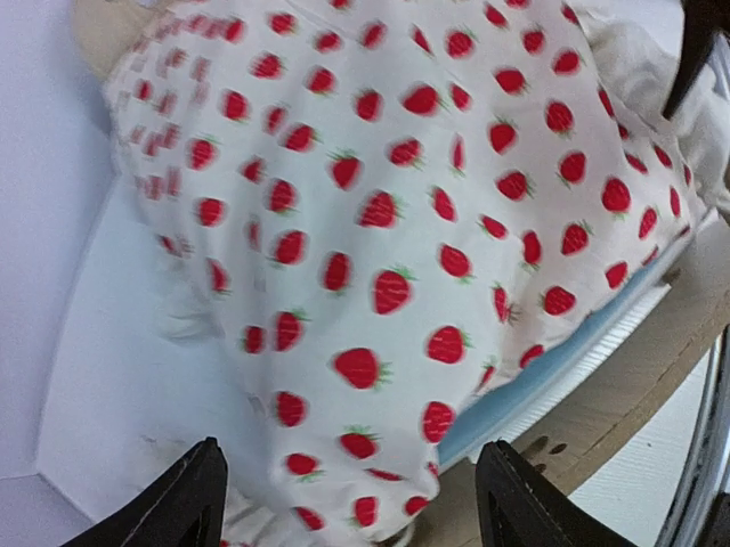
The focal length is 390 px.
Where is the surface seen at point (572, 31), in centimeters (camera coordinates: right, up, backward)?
(13.3, 14.4, -18.2)

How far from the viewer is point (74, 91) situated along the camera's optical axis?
1.127 feet

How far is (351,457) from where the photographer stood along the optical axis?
0.17 m

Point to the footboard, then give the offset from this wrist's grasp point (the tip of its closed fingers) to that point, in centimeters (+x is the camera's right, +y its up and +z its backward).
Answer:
(621, 411), offset (13.9, -2.2, -6.6)

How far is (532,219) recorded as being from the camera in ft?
0.64

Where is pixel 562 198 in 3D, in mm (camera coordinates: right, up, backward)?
(114, 37, -189)

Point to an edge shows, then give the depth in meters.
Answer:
[574, 362], 0.204 meters

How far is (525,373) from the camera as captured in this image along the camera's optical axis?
0.20 m

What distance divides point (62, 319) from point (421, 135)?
1.617 ft

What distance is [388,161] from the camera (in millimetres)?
185

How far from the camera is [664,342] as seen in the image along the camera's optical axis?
0.18 metres

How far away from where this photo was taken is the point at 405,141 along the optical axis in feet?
0.61

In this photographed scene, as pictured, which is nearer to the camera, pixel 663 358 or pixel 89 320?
pixel 663 358

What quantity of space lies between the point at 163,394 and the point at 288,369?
0.880ft

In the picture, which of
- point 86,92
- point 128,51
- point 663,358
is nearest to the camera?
point 663,358

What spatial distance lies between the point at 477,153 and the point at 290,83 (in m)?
0.12

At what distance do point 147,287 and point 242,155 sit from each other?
263mm

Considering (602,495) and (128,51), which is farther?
(128,51)

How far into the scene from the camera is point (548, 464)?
0.561ft
